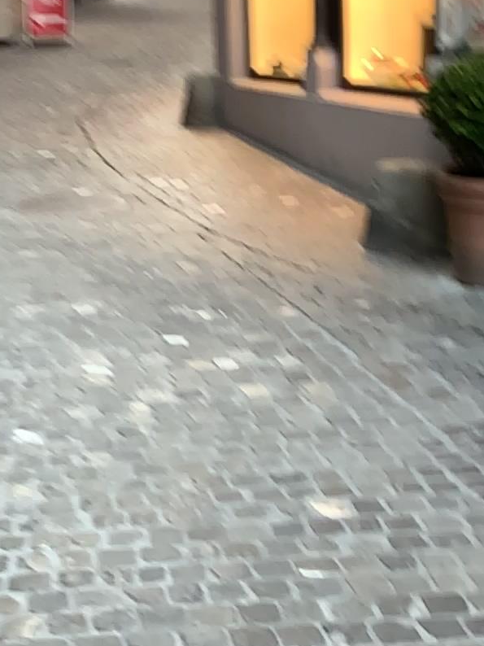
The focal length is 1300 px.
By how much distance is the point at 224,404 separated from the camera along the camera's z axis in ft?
13.2

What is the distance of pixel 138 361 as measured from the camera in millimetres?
4376

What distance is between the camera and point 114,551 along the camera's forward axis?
122 inches

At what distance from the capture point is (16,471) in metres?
3.55

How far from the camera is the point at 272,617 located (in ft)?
9.18

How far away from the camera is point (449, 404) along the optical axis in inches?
160
